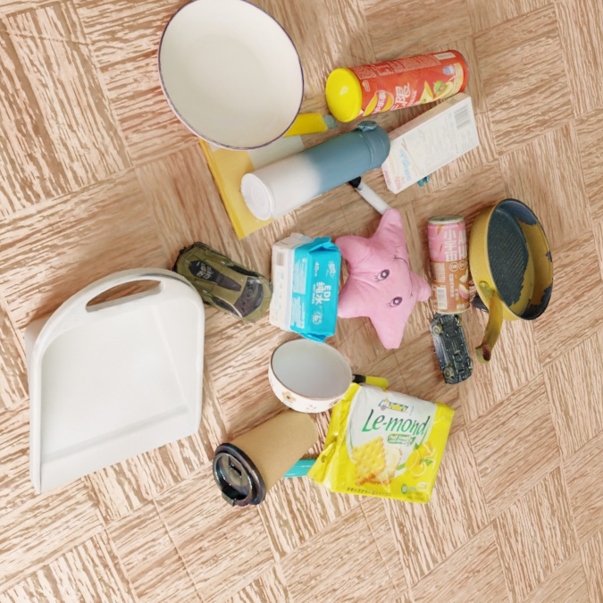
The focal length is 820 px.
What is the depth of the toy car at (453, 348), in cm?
130.3
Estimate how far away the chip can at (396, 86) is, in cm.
115.4
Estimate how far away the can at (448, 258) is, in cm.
126.2
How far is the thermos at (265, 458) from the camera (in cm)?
109.7
